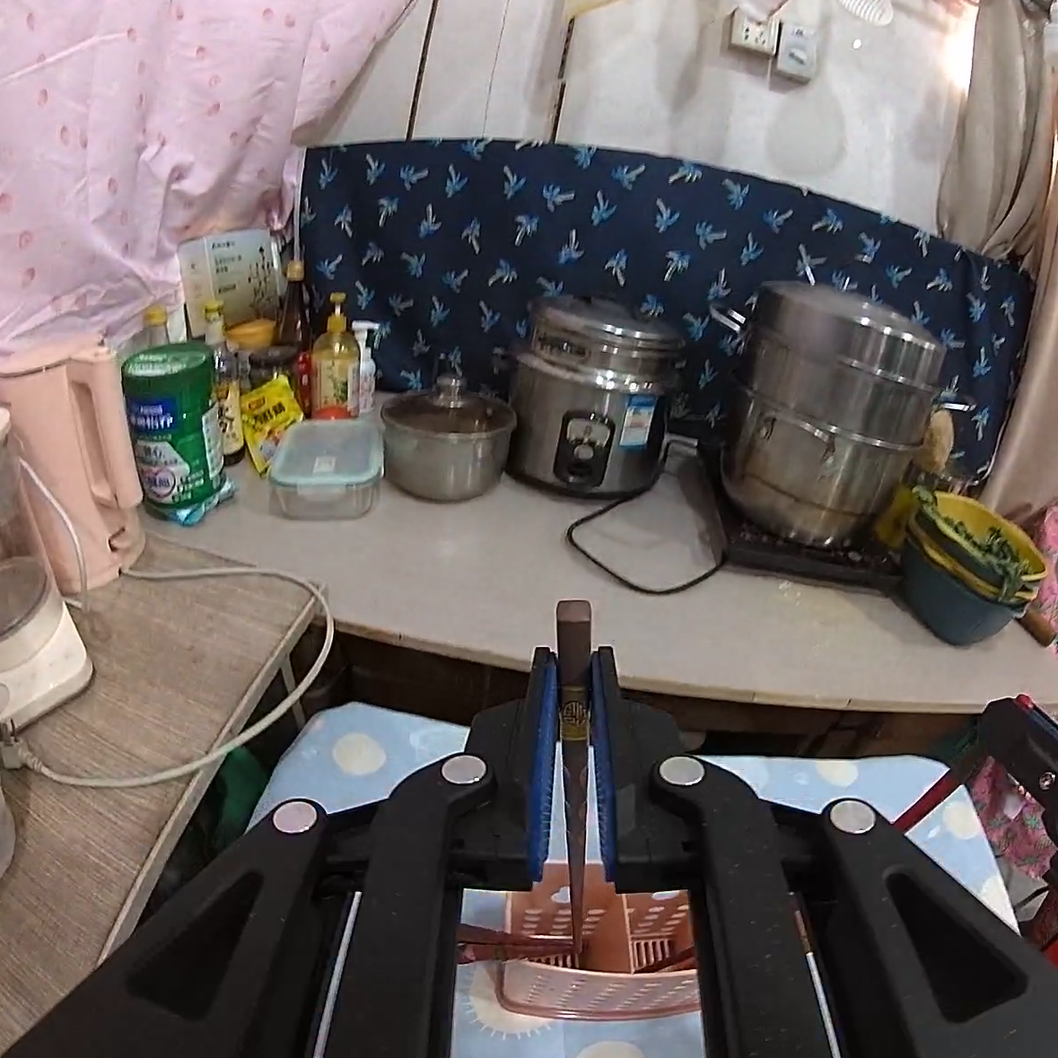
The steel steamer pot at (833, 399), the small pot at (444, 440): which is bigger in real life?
steel steamer pot

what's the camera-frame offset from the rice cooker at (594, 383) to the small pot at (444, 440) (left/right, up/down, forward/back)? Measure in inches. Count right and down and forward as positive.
[-7.5, 2.9, -0.6]

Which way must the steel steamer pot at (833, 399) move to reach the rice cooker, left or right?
left

